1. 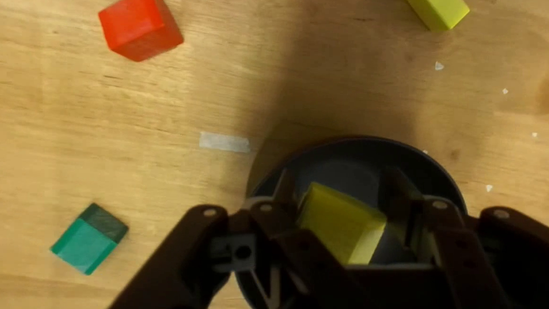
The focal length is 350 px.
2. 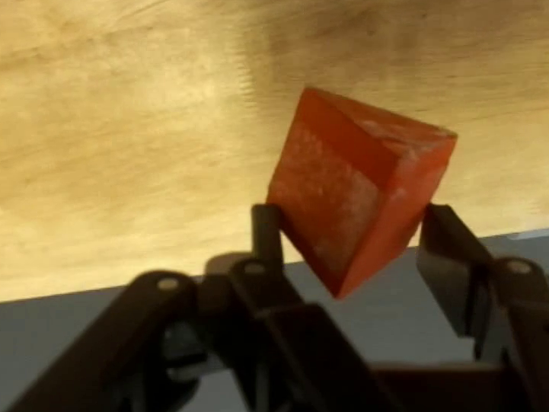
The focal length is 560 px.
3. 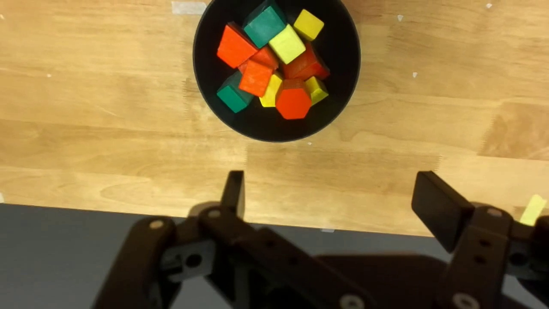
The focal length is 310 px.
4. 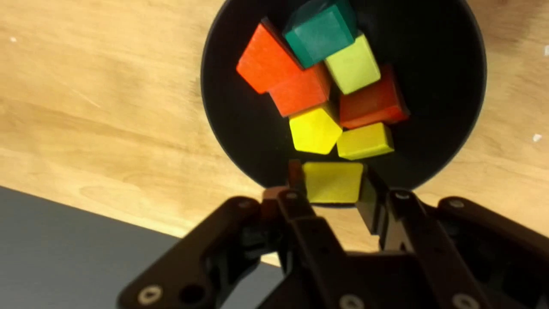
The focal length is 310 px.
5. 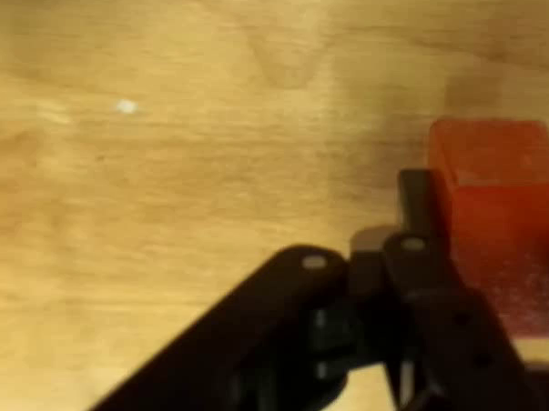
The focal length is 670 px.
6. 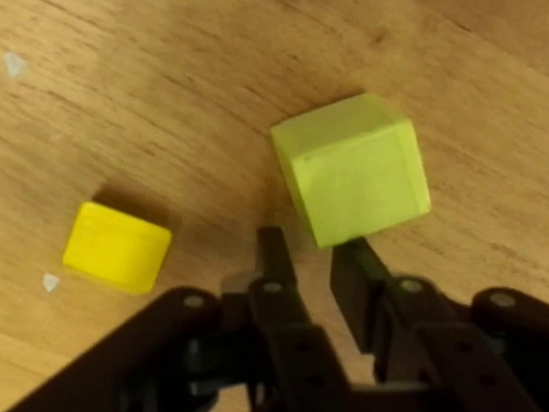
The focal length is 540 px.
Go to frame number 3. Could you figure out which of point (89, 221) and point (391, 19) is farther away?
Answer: Point (89, 221).
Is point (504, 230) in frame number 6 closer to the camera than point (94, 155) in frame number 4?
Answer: Yes.
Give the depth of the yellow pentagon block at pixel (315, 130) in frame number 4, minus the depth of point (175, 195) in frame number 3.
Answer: -25.1 cm.
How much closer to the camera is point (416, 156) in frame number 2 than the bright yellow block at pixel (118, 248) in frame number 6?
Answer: 2.9 cm.
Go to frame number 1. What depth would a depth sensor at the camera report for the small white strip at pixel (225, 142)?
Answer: 28.9 cm.
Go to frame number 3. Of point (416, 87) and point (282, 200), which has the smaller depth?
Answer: Point (416, 87).
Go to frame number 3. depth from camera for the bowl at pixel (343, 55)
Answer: 34.2 cm.
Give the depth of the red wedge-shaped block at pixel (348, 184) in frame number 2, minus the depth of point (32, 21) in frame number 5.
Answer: -5.9 cm.
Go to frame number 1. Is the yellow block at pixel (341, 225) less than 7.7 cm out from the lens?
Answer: No.
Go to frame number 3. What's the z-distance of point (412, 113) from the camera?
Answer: 40.7 cm.
